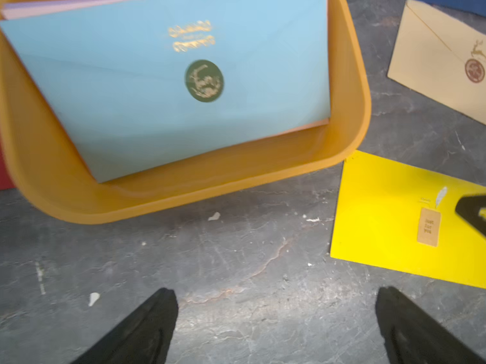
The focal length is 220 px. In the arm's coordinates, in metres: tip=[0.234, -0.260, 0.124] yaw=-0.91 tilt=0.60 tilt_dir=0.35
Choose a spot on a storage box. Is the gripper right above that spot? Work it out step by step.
Storage box: at (48, 172)
Where the gripper would land: (250, 242)
Error right in the image: about -0.137 m
Error up in the image: about 0.057 m
Image right, in the arm's axes = (cos(yaw), sin(yaw)) = (cos(-0.91), sin(-0.91)) = (0.614, -0.790)
Image up, in the arm's axes = (-sin(yaw), cos(yaw)) = (0.790, 0.614)
Move = error right * image right + error up * image up = -0.137 * (0.614, -0.790) + 0.057 * (0.790, 0.614) = (-0.039, 0.143) m
Target = tip + move = (0.234, -0.260) + (-0.039, 0.143) = (0.195, -0.117) m
Distance to move = sqrt((-0.039)^2 + 0.143^2) = 0.148 m
Lined up (within 0.02 m)? 0.148 >= 0.02, so no
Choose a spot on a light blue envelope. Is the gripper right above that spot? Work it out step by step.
Light blue envelope: at (108, 69)
Where the gripper would land: (250, 242)
Error right in the image: about -0.106 m
Error up in the image: about 0.126 m
Image right, in the arm's axes = (cos(yaw), sin(yaw)) = (cos(-0.91), sin(-0.91)) = (0.614, -0.790)
Image up, in the arm's axes = (-sin(yaw), cos(yaw)) = (0.790, 0.614)
Move = error right * image right + error up * image up = -0.106 * (0.614, -0.790) + 0.126 * (0.790, 0.614) = (0.034, 0.161) m
Target = tip + move = (0.234, -0.260) + (0.034, 0.161) = (0.268, -0.099) m
Distance to move = sqrt(0.034^2 + 0.161^2) = 0.165 m
Lined up (within 0.02 m)? 0.165 >= 0.02, so no
